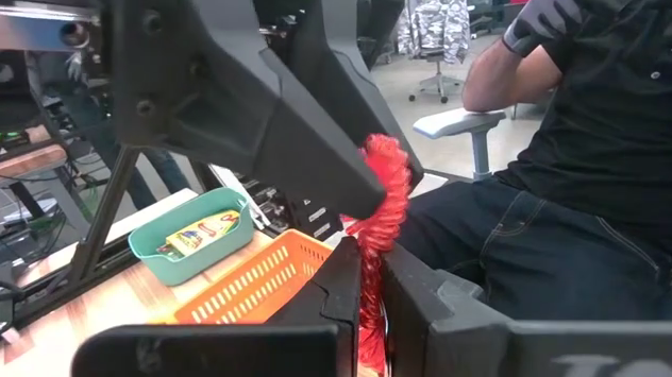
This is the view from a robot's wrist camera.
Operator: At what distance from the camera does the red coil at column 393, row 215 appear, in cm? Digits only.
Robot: 9.4
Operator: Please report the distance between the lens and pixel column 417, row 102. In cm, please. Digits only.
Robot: 361.7
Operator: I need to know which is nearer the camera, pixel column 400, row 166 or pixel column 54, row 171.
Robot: pixel column 400, row 166
